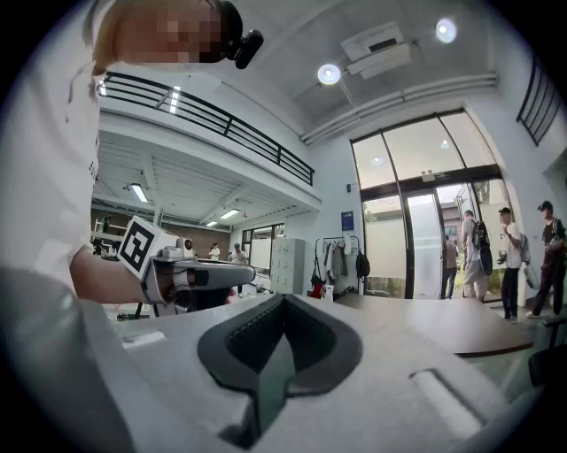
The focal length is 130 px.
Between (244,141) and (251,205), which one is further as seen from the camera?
(251,205)

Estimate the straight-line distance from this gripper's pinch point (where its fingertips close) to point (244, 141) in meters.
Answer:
2.852

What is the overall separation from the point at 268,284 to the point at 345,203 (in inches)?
135.08

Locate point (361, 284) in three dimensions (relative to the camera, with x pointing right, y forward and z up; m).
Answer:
(1.509, 2.319, -1.116)

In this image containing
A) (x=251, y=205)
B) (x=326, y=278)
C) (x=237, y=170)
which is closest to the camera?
(x=237, y=170)

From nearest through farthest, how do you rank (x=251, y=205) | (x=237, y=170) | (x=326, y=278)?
1. (x=237, y=170)
2. (x=326, y=278)
3. (x=251, y=205)

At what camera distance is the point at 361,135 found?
3.046 metres

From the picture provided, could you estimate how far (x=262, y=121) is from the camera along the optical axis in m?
2.697

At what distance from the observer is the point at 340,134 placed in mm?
3247

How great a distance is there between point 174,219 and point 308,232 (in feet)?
18.484

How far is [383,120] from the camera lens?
239.3 cm

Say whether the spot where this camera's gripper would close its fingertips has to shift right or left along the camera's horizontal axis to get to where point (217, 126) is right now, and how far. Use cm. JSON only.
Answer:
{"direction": "left", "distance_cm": 117.0}

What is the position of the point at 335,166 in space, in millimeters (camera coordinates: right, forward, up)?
(1365, 3286, 1644)

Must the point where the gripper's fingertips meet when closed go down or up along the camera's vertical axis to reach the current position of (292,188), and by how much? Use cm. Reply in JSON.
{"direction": "up", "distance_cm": 89.5}

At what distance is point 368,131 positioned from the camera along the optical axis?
9.345ft

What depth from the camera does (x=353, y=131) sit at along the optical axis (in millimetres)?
2966

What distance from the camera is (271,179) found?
2359 mm

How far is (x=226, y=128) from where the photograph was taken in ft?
6.319

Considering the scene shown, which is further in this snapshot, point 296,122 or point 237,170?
point 296,122

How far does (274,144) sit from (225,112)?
4.074 feet

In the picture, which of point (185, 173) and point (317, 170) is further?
point (317, 170)

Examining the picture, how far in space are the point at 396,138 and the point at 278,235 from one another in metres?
4.556

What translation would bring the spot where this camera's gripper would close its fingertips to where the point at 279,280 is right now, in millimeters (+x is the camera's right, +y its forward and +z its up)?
(-124, 3362, -1353)

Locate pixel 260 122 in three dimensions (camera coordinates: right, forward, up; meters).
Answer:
(-0.554, 2.661, 2.493)

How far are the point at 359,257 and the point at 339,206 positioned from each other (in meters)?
1.310

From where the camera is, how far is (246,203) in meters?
3.752

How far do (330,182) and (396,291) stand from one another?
298.1 centimetres
